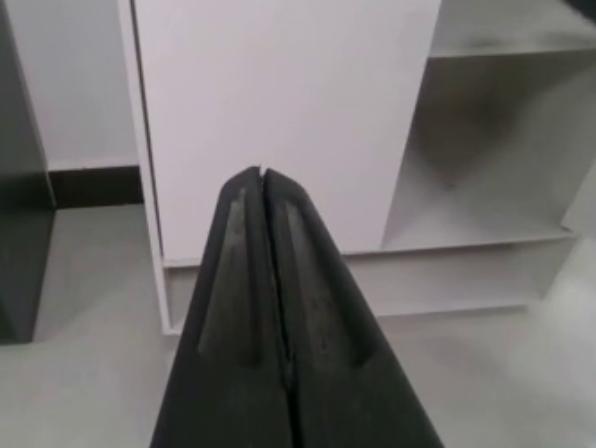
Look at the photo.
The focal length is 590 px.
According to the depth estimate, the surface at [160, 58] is 470 millimetres from the camera.
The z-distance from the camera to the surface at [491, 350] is 760 millimetres.
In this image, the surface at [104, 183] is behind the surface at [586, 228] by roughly 144 millimetres.
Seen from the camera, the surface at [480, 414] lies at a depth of 699 millimetres.
